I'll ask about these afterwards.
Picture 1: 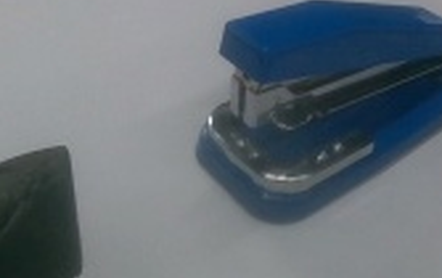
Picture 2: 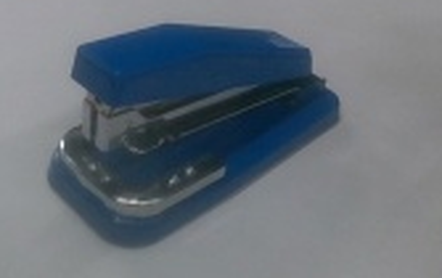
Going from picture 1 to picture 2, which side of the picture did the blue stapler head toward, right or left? left
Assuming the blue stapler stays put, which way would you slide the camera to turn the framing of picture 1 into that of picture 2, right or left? right
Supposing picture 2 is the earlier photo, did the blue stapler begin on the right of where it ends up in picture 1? no
